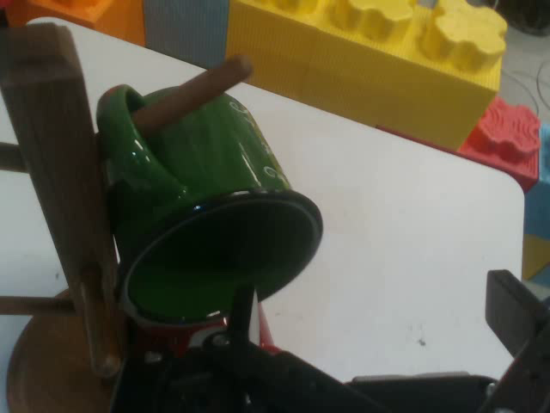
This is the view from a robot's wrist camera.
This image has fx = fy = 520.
How far does the camera sit from pixel (168, 220) (millimetres)?
182
Quick one: pixel (247, 142) nearer the lens than pixel (481, 320)?
yes
Is pixel (393, 95) less than 600 mm from the camera?
no
Which one's nearer, pixel (92, 151) or pixel (424, 21)?
pixel (92, 151)
In this photo, does pixel (314, 145) lie less than 1300 mm from the point the shot was taken from?
yes
how far is pixel (314, 145) from pixel (424, 21) in real life
[millimetres]
465
Straight-line distance, pixel (168, 220) to pixel (92, 151) (millimetres)?
34
